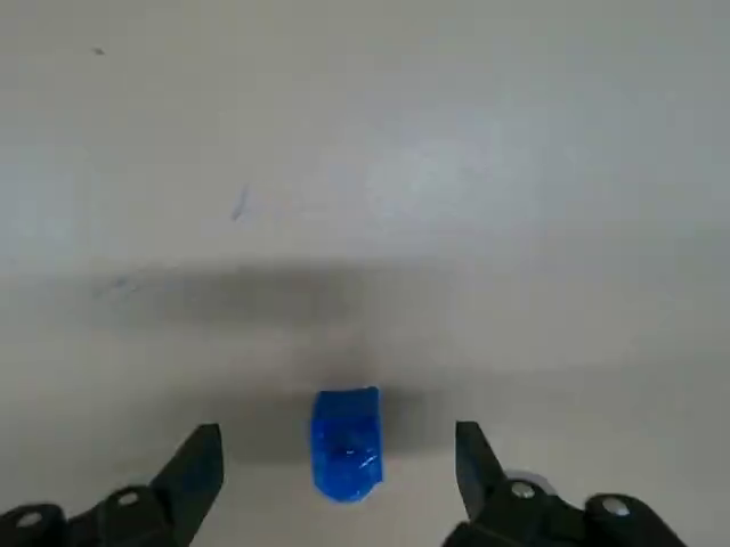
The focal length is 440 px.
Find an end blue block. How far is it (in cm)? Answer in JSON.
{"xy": [346, 418], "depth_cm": 19.1}
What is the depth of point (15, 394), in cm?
22.3
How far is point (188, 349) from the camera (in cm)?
22.1
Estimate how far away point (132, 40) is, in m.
0.206
